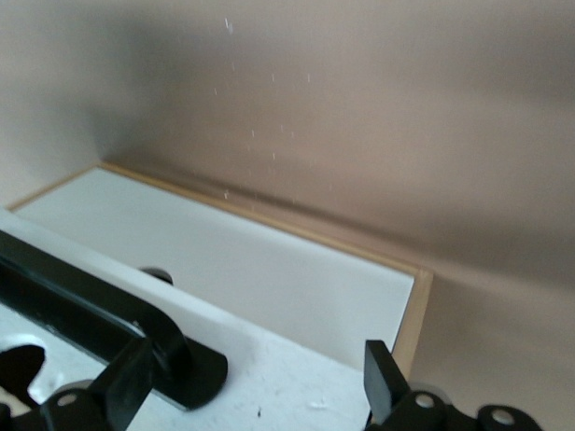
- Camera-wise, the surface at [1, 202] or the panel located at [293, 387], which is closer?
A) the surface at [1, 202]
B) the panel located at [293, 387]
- B)
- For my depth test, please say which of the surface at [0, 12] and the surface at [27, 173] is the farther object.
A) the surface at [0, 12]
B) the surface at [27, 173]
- B)
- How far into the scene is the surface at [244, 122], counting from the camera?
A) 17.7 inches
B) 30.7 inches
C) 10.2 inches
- C)
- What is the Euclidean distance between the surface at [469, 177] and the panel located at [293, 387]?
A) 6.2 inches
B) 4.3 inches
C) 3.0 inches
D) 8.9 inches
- A)
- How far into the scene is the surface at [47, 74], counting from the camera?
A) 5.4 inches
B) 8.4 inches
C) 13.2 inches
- C)
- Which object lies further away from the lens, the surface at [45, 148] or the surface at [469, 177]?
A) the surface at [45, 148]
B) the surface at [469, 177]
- A)
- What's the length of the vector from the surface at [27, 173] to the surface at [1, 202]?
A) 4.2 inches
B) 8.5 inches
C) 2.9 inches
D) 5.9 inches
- D)
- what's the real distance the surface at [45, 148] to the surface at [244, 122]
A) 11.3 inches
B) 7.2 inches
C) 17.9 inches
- A)
